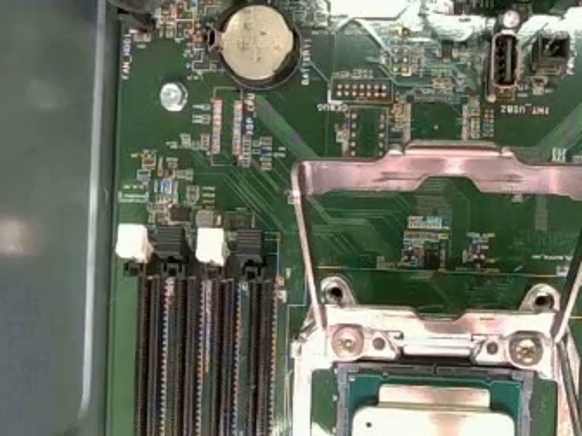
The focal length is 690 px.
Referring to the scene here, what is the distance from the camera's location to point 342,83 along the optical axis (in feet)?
0.614

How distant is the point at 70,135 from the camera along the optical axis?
181 mm

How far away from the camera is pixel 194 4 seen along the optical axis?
0.196m

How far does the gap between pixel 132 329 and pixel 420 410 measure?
81 millimetres

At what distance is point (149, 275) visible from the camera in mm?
187

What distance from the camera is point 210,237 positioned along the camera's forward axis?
0.569ft

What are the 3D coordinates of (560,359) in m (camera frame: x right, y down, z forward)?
(0.070, 0.037, 0.171)

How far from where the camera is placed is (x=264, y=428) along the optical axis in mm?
186

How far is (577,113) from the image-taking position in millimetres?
175

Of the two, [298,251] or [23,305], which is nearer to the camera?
[23,305]

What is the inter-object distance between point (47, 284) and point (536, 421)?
0.127 m

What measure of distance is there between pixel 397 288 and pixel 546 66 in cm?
7.1

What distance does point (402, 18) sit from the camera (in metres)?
0.185

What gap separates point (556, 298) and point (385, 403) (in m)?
0.053

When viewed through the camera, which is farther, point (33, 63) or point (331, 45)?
point (331, 45)

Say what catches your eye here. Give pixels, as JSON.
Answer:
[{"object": "cpu cover", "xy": [444, 172]}]

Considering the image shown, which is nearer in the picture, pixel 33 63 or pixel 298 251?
pixel 33 63

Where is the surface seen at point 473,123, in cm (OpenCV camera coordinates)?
(4.9, -2.5, 18.0)
